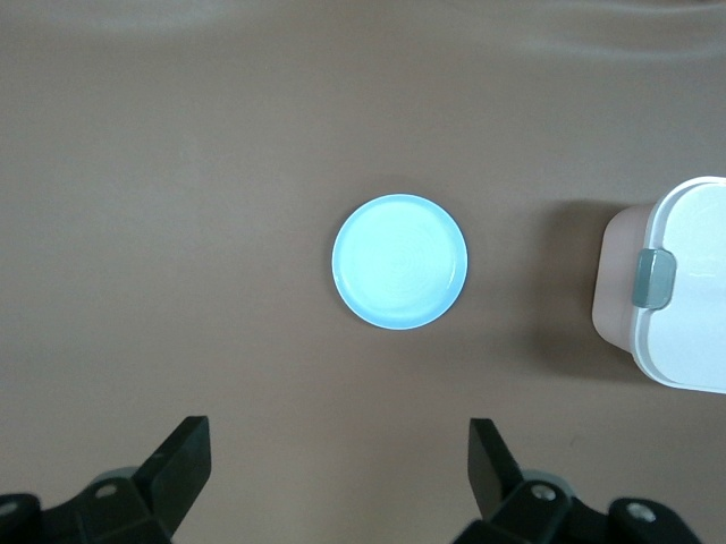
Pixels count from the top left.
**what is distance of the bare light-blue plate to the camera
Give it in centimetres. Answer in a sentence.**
It's about 61.9cm away.

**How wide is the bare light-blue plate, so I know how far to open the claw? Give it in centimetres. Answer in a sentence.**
My estimate is 18.9cm.

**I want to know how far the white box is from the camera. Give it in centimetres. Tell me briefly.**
Depth: 48.4cm.

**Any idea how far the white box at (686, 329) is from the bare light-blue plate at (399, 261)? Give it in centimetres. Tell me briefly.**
34.7cm

